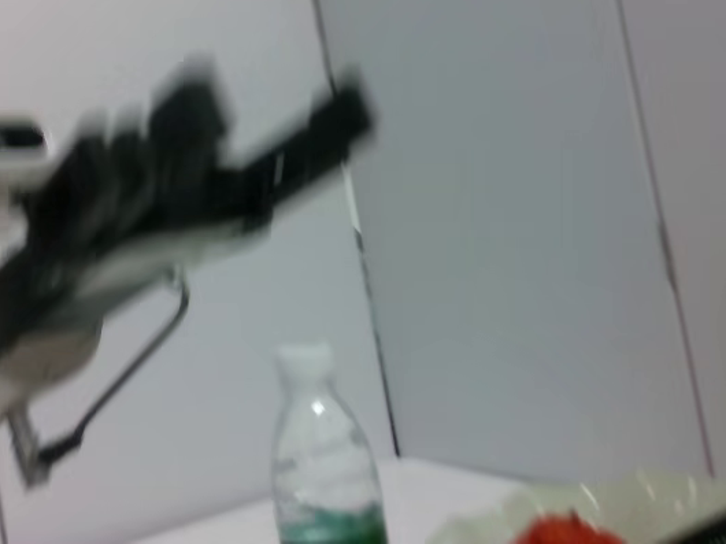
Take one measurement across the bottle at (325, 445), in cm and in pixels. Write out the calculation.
Real size ≈ 5.3 cm
Opposite edges: (272, 451), (368, 441)
Size in pixels = √((368 - 272)² + (451 - 441)²) = 97 px
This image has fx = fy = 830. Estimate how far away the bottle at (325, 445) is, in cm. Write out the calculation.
Depth = focal length × real size / size in pixels = 830 × 5.3 / 97 = 45.4 cm
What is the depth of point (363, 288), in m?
0.945
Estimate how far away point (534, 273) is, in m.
0.724
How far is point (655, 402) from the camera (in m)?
0.637
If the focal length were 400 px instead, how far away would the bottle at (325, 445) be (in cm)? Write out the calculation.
Depth = focal length × real size / size in pixels = 400 × 5.3 / 97 = 21.9 cm
